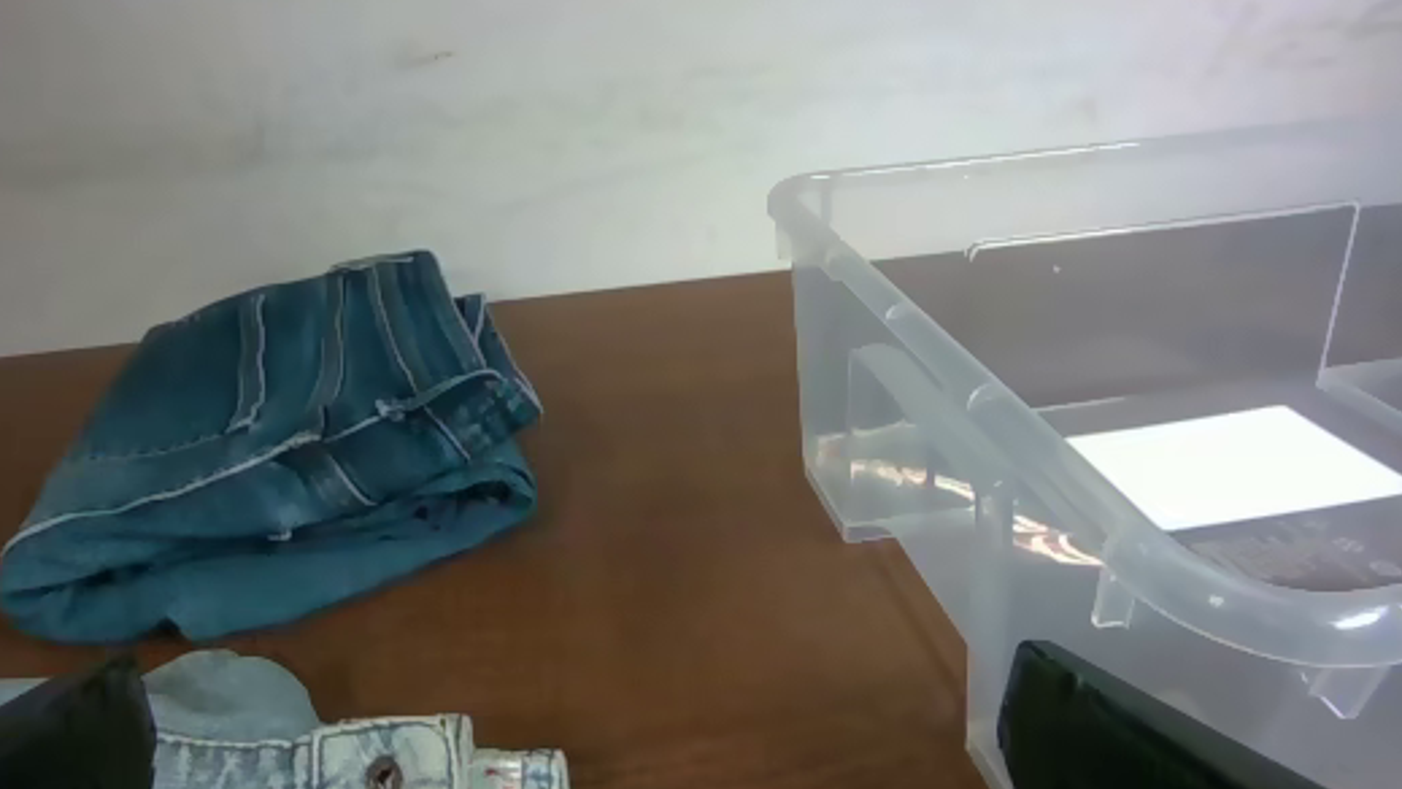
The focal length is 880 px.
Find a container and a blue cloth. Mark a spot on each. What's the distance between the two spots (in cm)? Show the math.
Container: at (1125, 325), depth ≈ 42.8 cm
Blue cloth: at (295, 463), depth ≈ 37.1 cm
Gap in the image plane ≈ 39.3 cm
Depth gap = 42.8 - 37.1 = 5.7 cm
Distance = √(gap in the image plane² + depth gap²) = √(39.3² + 5.7²) = 39.7 cm
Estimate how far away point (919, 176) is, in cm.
38.0
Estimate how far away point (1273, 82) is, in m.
0.619
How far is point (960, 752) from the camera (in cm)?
28.3
